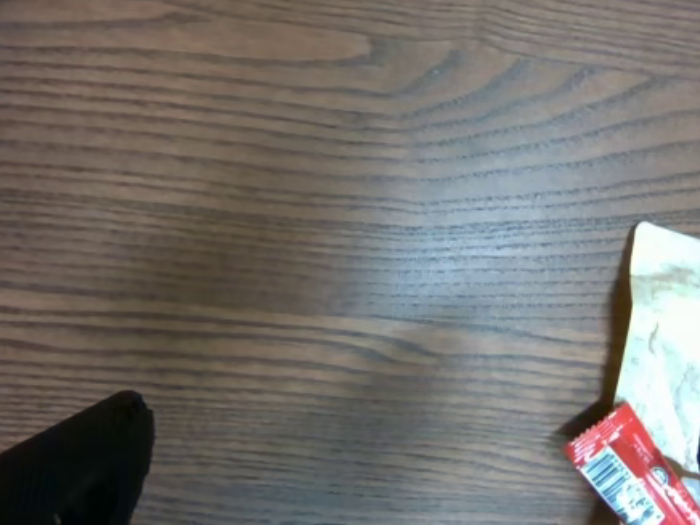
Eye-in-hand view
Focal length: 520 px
To line the tool tip up with the red packet, do you move up or down in the image? Tell me briefly.
Down, as the camera sees it.

What forward distance along the approach axis separates the fingertips from the red packet? No need to be exact. Tell me briefly.
3 inches or so.

Quick one: is the red packet leftward of the tool tip?
no

